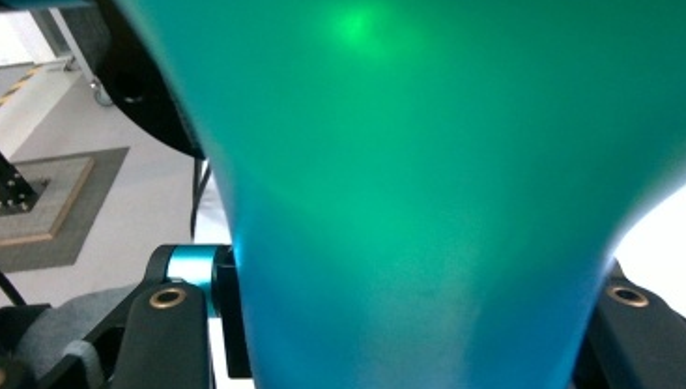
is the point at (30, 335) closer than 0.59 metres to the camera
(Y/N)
Y
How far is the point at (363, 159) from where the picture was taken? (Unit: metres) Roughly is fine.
0.05
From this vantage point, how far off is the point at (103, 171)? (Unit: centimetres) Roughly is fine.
170
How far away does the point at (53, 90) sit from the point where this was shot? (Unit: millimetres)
2379
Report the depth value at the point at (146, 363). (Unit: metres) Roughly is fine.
0.06
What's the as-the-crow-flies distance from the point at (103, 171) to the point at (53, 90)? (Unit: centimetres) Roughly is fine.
112
